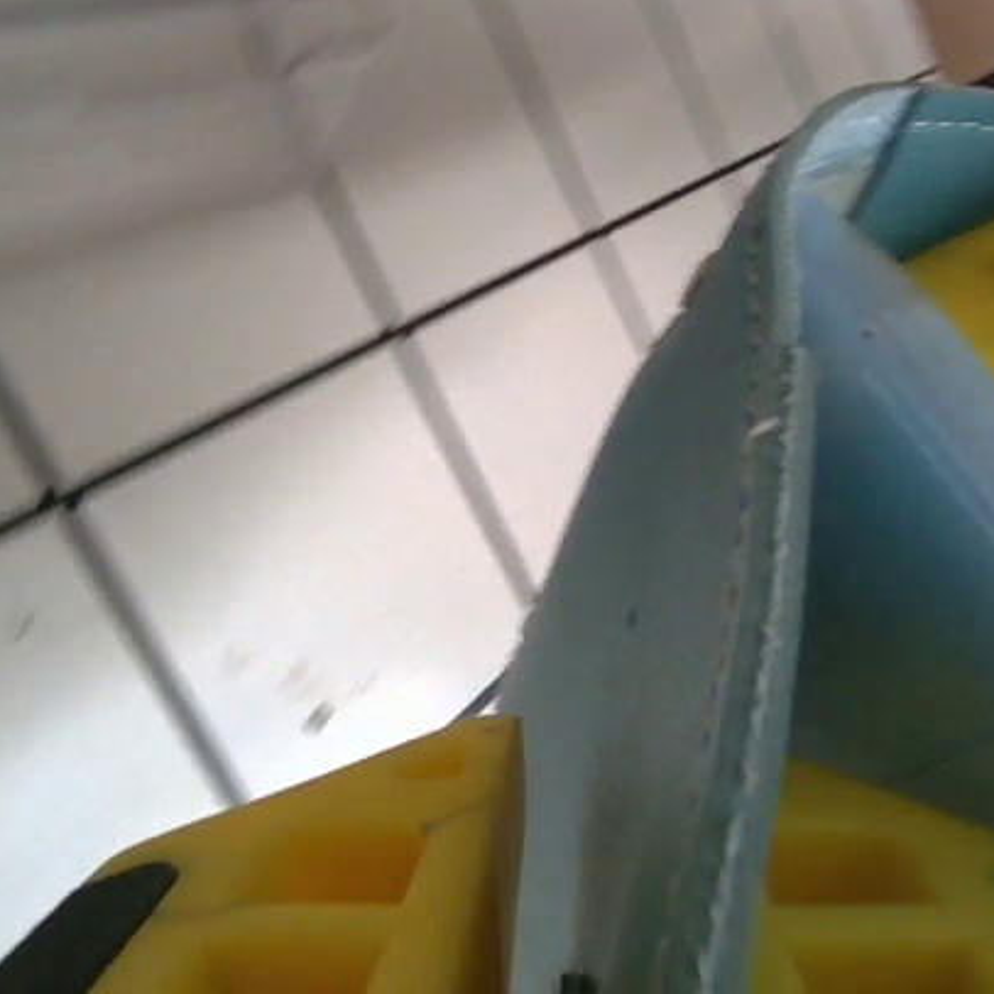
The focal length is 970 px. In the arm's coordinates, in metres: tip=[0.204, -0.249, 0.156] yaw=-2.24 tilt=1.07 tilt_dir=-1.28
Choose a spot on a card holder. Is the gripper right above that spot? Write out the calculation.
Card holder: pixel (902, 554)
Where the gripper would land: (58, 758)
Error right in the image ~ -0.003 m
Error up in the image ~ 0.015 m
Image right, in the arm's axes = (cos(yaw), sin(yaw)) = (cos(-2.24), sin(-2.24)) = (-0.620, -0.784)
Image up, in the arm's axes = (-sin(yaw), cos(yaw)) = (0.784, -0.620)
Move = error right * image right + error up * image up = -0.003 * (-0.620, -0.784) + 0.015 * (0.784, -0.620) = (0.014, -0.007) m
Goal = tip + move = (0.204, -0.249) + (0.014, -0.007) = (0.218, -0.256) m
Distance to move = sqrt(0.014**2 + (-0.007)**2) = 0.016 m
Lined up (within 0.02 m)? 0.016 < 0.02, so yes
